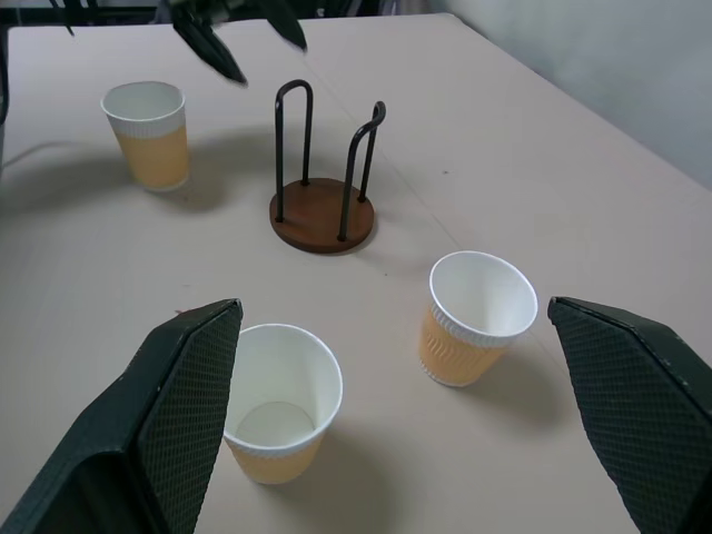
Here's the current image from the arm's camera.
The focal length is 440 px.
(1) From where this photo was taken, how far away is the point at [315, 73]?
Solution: roughly 64.5 centimetres
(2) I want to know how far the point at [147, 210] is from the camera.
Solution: roughly 42.3 centimetres
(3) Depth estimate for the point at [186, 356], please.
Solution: roughly 7.2 centimetres
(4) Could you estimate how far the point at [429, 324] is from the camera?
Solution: roughly 30.9 centimetres
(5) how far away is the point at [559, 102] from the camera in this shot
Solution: roughly 69.8 centimetres
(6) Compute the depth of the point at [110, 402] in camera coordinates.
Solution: roughly 6.3 centimetres
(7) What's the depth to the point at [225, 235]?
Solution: roughly 41.4 centimetres
